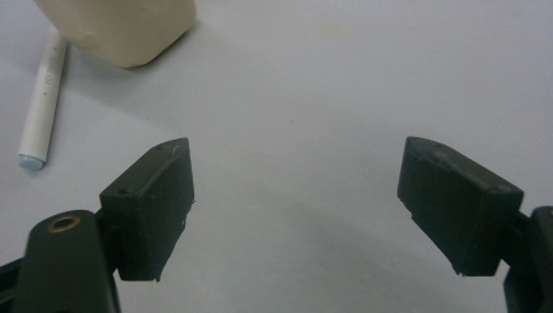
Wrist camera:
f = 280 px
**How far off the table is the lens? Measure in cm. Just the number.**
13.7

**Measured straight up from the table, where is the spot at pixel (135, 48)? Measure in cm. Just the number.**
2.0

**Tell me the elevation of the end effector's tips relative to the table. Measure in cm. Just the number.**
3.6

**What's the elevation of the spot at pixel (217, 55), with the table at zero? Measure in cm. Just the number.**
0.0

